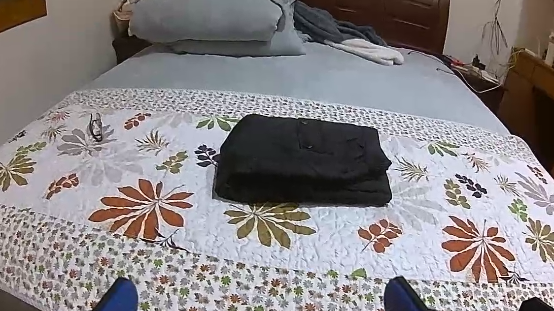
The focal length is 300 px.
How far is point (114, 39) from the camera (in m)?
1.787
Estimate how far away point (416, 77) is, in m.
1.195
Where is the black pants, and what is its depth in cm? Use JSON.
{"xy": [302, 160], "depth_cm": 52.7}
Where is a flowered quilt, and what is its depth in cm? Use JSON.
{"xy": [406, 219], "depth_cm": 50.2}
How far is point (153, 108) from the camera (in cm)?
82.3
